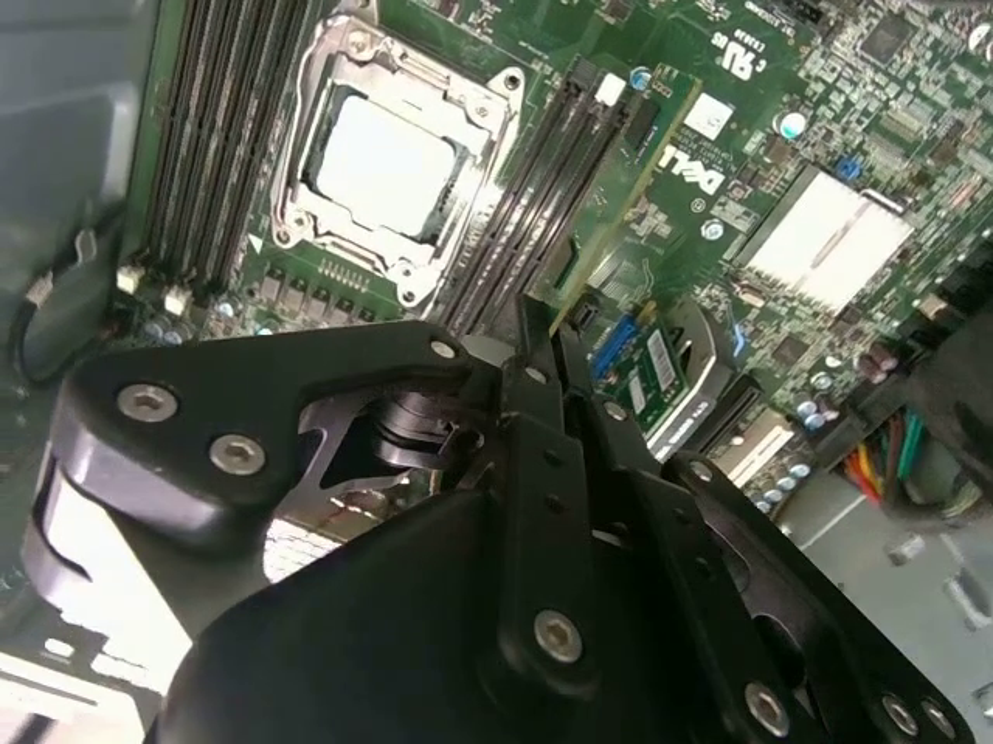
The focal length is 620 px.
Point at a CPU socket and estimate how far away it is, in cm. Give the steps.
Pixel: (394, 146)
Edges: (357, 263), (423, 53)
Size in pixels = √((423 − 357)² + (263 − 53)²) = 220 px
Actual size ≈ 8.3 cm
Distance = focal length × actual size / size in pixels = 620 × 8.3 / 220 = 23.4 cm
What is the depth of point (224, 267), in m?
0.257
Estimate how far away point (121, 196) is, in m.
0.246
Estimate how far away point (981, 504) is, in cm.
20.8
